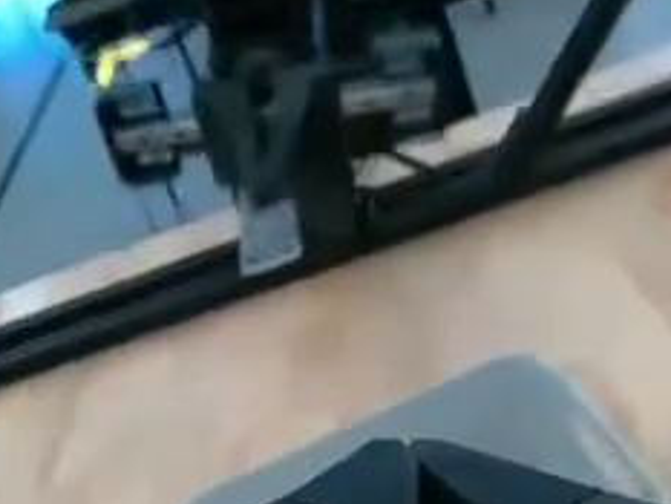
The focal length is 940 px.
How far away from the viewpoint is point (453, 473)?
91 mm

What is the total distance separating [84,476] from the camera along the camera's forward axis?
61.9cm

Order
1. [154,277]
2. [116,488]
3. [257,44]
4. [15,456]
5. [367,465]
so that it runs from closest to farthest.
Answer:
[367,465] < [257,44] < [116,488] < [15,456] < [154,277]

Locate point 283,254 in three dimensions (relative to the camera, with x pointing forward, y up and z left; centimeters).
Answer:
(74.3, -0.3, 4.2)

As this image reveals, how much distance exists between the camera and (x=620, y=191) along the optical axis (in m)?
0.693

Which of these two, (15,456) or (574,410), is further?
(15,456)

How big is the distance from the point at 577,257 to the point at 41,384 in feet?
1.408

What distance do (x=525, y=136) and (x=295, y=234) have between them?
195mm

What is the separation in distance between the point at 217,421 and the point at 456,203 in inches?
9.99

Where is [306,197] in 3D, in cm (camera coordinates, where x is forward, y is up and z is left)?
(72.7, 4.1, 2.3)

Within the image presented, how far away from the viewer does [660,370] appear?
519mm

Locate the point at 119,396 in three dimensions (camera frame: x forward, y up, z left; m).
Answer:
(0.689, -0.108, 0.162)

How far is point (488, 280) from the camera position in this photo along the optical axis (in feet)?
2.145

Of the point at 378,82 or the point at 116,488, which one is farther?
the point at 116,488

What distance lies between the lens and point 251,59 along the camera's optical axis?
0.478 meters

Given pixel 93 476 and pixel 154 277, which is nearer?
pixel 93 476

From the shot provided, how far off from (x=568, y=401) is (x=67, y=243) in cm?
285.2

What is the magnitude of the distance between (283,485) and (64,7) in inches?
40.86

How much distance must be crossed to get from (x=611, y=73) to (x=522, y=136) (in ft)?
0.678

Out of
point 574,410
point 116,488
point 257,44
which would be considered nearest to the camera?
point 574,410

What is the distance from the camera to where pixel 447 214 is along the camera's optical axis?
0.730 metres

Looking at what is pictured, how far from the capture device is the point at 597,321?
0.576 metres

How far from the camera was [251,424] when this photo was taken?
1.991 ft
